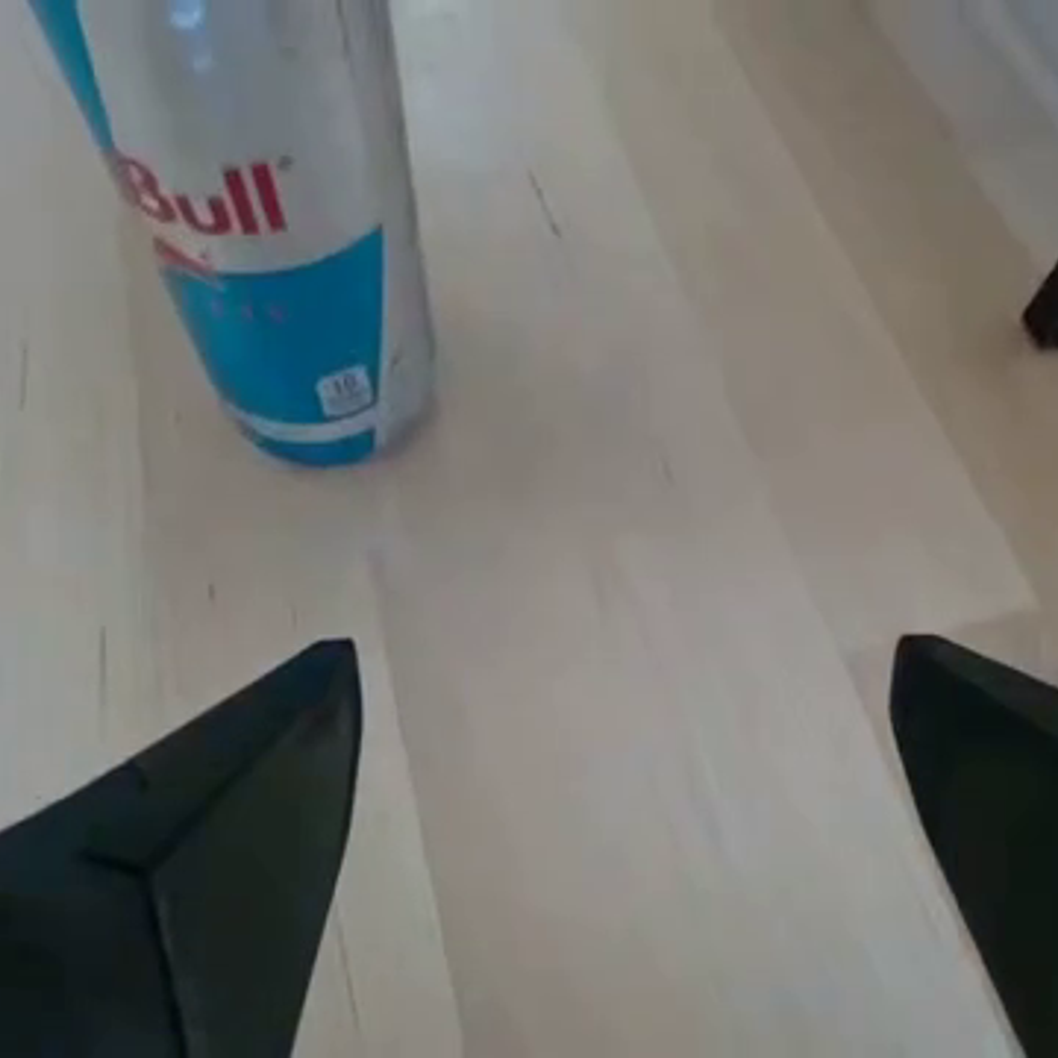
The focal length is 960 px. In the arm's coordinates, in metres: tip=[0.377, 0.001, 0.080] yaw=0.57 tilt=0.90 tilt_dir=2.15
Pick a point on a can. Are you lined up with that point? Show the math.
Can: at (236, 92)
Going straight down, the gripper lands at: (598, 854)
Gap right in the image ≈ -0.053 m
Gap up in the image ≈ 0.085 m
Image right, in the arm's axes = (cos(yaw), sin(yaw)) = (cos(0.57), sin(0.57)) = (0.842, 0.540)
Image up, in the arm's axes = (-sin(yaw), cos(yaw)) = (-0.540, 0.842)
Move = gap right · image right + gap up · image up = -0.053 · (0.842, 0.540) + 0.085 · (-0.540, 0.842) = (-0.091, 0.043) m
Target = tip + move = (0.377, 0.001) + (-0.091, 0.043) = (0.286, 0.044) m
Distance to move = √((-0.091)² + 0.043²) = 0.101 m
Lined up (within 0.02 m)? 0.101 ≥ 0.02, so no
